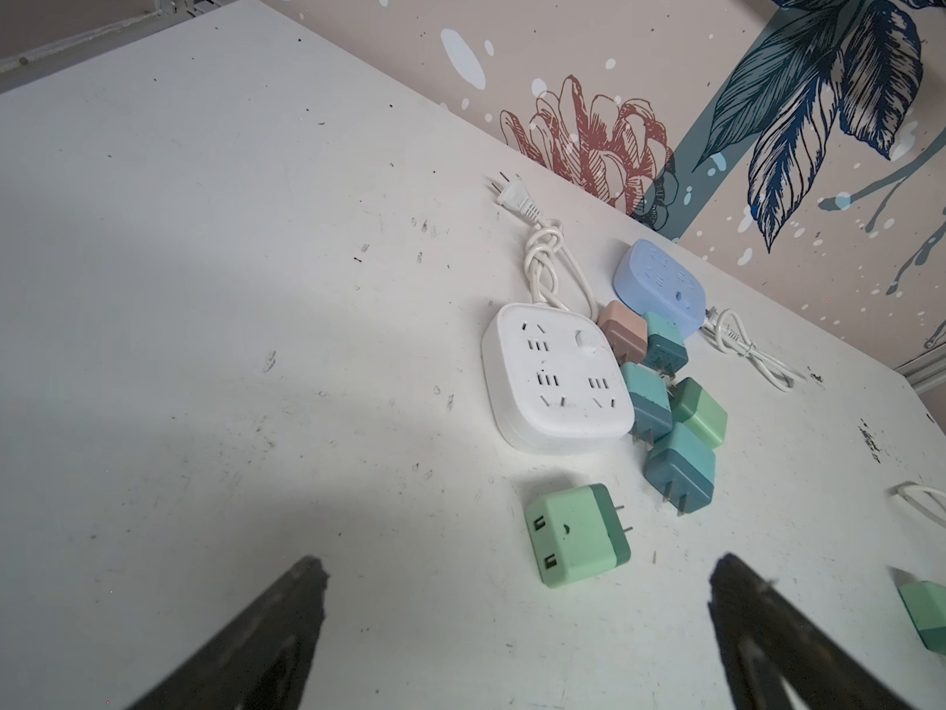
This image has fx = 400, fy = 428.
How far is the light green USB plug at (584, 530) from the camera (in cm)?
21.5
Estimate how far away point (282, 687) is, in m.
0.080
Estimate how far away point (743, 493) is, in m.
0.331
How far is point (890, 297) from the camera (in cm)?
66.2
